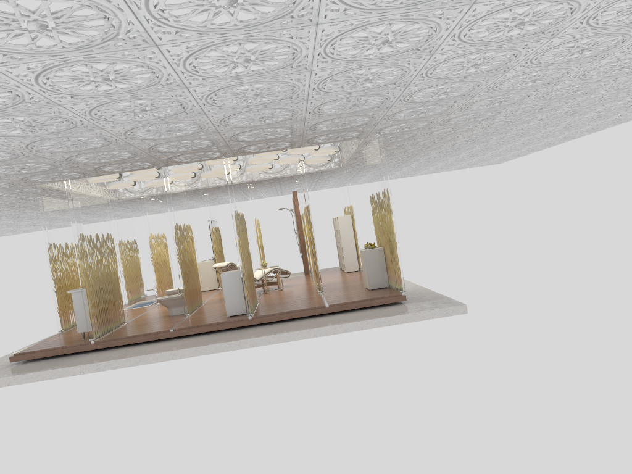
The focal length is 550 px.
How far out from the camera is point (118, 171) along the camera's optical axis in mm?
9941

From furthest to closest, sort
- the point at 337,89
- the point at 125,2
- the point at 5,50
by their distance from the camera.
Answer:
the point at 337,89
the point at 5,50
the point at 125,2

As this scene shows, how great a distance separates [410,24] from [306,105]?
2509 mm

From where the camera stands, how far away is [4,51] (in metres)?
3.85

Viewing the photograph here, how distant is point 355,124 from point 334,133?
0.54 m

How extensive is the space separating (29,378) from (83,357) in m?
0.84

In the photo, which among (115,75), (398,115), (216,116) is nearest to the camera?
(115,75)

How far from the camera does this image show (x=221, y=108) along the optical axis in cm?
642

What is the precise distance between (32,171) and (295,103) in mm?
4692

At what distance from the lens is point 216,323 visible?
8.72m

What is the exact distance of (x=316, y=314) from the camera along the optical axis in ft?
28.7

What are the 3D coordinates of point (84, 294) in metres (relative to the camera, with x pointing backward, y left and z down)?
(-8.66, 3.67, 0.90)

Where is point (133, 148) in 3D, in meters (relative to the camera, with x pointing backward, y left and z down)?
(-8.00, 2.68, -1.30)

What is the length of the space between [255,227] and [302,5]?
406 inches

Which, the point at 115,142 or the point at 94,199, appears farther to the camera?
the point at 94,199

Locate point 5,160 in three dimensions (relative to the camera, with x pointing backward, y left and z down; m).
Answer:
(-7.49, 4.24, -1.05)

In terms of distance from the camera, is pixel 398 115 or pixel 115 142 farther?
pixel 398 115

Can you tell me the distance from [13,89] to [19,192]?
22.2 feet

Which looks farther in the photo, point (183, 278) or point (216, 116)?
point (183, 278)

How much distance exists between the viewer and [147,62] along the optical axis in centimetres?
450

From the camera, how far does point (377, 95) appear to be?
6.92 m

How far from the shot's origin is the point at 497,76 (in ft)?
22.6

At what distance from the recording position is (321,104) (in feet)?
22.9
